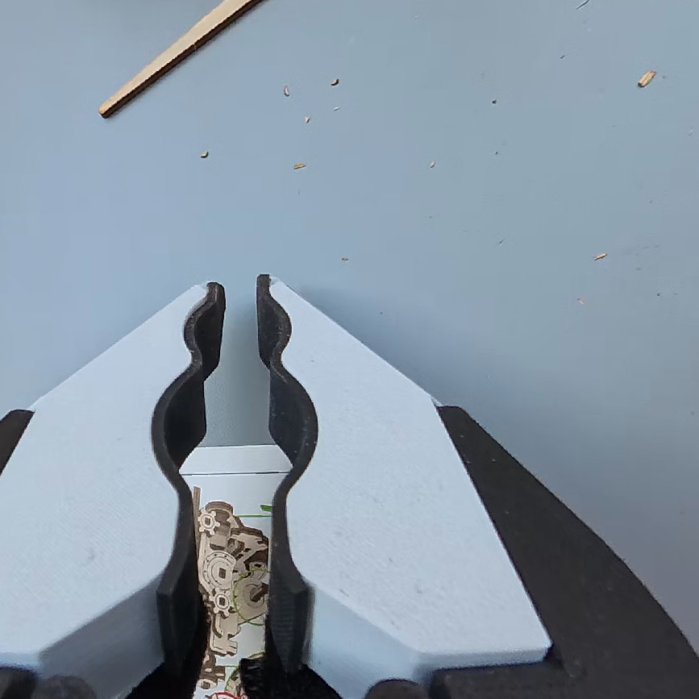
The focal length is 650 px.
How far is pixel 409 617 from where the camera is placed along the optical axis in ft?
0.226

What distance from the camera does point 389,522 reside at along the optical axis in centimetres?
7.9

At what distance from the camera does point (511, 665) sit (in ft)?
0.220

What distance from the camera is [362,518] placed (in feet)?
0.261

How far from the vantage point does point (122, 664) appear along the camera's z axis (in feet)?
0.220

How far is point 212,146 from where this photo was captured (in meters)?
0.170

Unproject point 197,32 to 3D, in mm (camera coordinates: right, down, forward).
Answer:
(-44, -86, 172)

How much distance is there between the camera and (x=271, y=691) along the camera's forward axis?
14.3cm

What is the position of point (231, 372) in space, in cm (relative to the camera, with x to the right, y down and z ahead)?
(-3.1, 0.6, 15.8)

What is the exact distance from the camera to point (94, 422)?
88 millimetres

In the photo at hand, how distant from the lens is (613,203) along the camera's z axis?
16.5 centimetres
